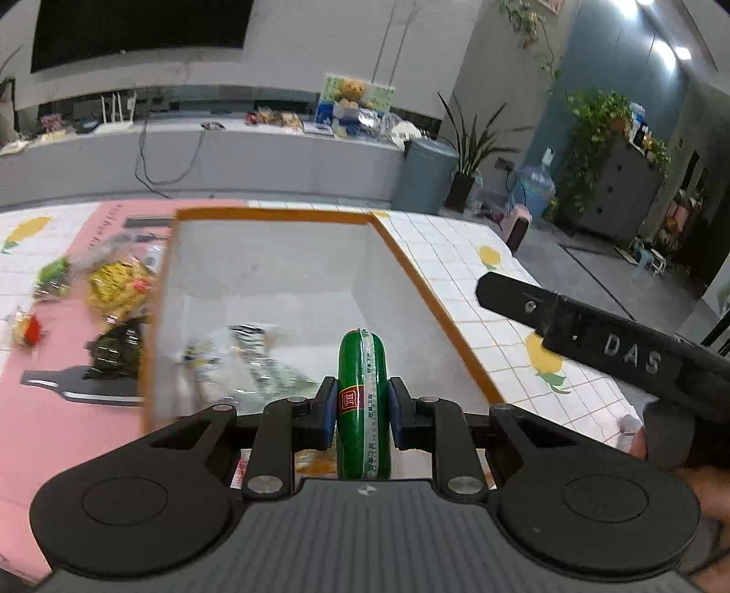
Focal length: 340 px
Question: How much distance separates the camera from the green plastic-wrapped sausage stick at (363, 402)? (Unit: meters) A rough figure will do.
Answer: Looks like 0.12 meters.

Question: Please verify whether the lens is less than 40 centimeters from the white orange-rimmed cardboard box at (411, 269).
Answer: yes

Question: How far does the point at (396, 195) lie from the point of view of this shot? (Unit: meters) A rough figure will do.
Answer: The point at (396, 195) sits about 1.66 meters away.

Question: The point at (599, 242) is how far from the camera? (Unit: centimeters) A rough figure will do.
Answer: Close to 253 centimeters.

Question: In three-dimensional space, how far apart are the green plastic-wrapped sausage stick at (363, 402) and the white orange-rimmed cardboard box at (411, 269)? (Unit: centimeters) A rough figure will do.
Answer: approx 18 centimeters

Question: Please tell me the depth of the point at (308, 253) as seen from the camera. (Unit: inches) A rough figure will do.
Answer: 14 inches from the camera.

